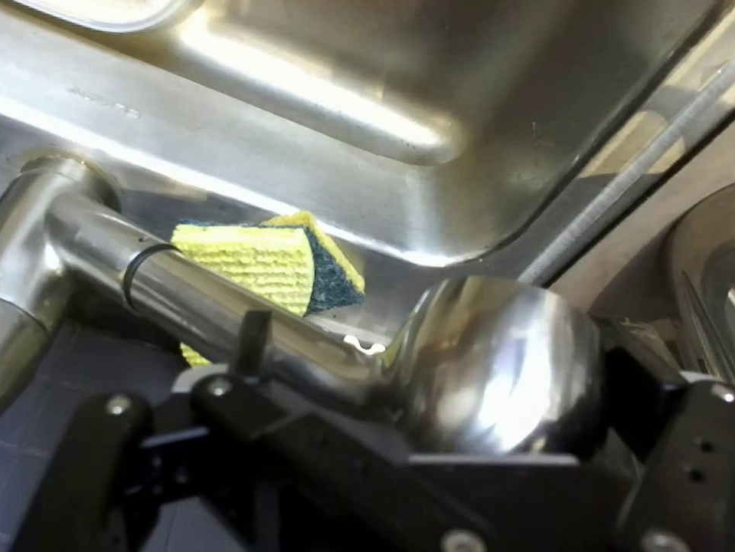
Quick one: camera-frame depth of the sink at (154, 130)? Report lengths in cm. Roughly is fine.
31 cm
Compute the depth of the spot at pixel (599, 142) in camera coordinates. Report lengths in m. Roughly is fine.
0.28 m
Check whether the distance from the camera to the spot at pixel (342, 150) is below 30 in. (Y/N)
Y
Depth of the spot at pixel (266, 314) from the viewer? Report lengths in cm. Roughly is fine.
15 cm
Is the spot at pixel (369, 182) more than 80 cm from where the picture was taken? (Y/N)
N
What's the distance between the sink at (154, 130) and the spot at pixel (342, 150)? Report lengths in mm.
125 mm
